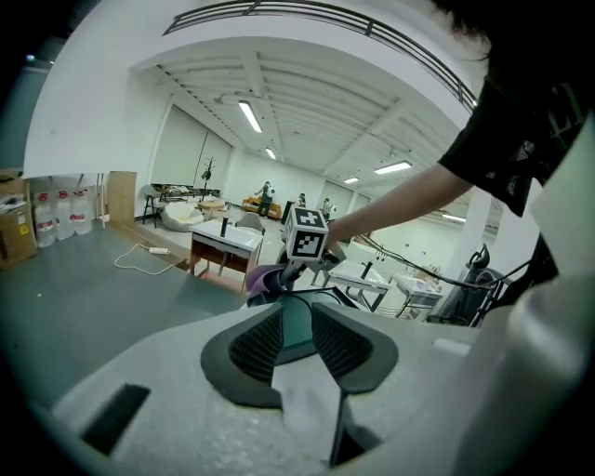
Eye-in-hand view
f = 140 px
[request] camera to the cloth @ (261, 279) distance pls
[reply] 0.32 m
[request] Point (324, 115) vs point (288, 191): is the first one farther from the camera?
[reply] Nope
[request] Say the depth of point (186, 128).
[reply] 2.38 m
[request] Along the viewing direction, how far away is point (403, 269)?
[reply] 3.94 m
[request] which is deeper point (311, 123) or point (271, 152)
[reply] Point (271, 152)
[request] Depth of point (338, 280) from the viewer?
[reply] 1.17 m
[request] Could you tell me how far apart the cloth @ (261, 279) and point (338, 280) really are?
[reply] 1.00 m
